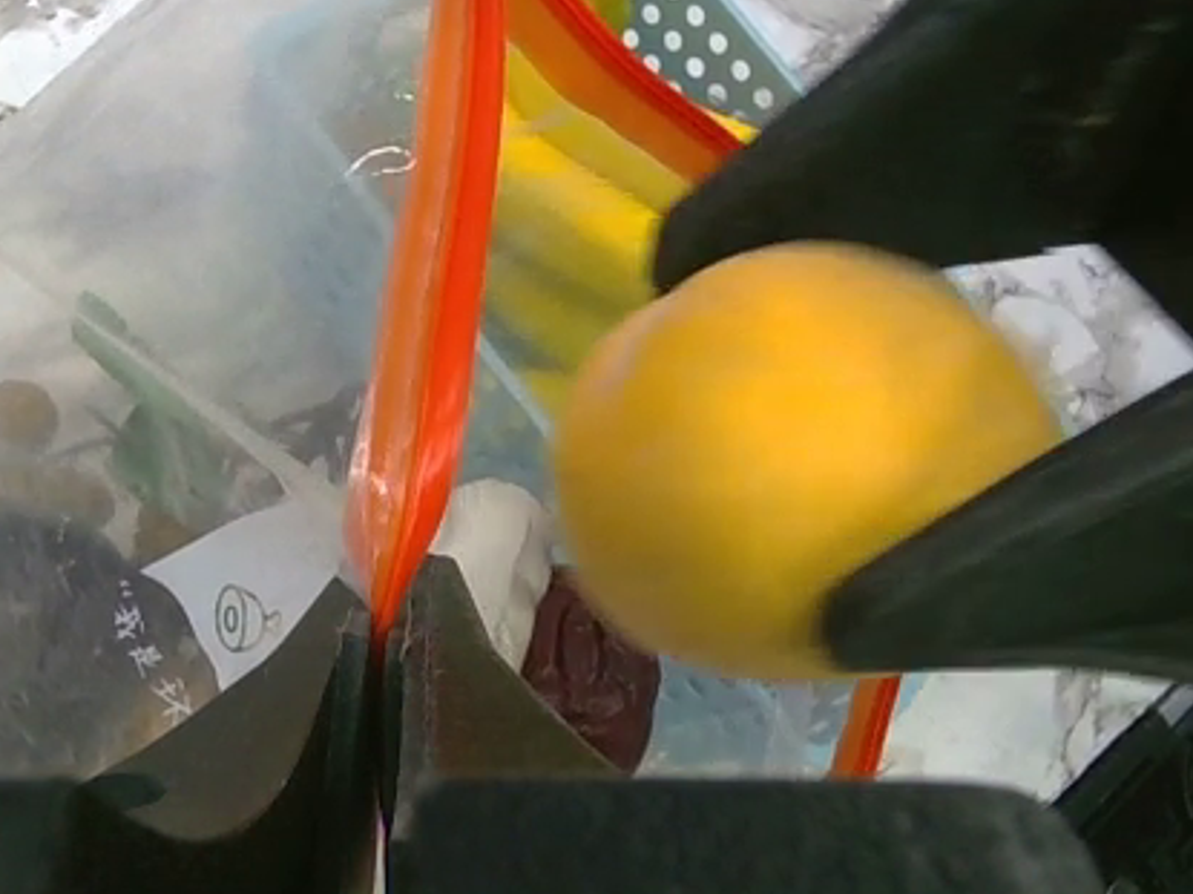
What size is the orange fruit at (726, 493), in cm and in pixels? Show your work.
Physical span ≈ 5.9 cm
Edges: (605, 617), (941, 277)
Apparent span = sqrt((941 - 605)^2 + (617 - 277)^2) = 478 px
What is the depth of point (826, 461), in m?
0.121
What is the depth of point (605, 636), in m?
0.248
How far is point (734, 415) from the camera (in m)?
0.127
